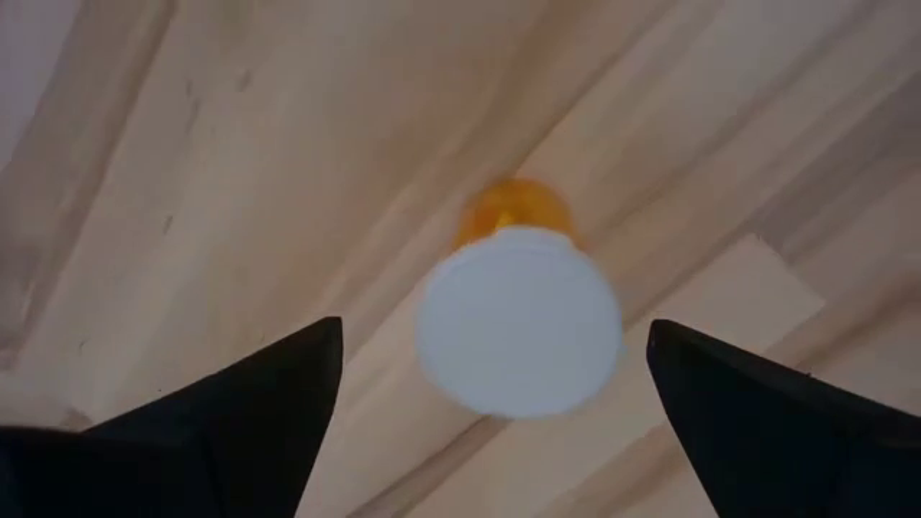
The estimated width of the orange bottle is 1.7 inches.
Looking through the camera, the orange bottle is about 3.9 inches away.
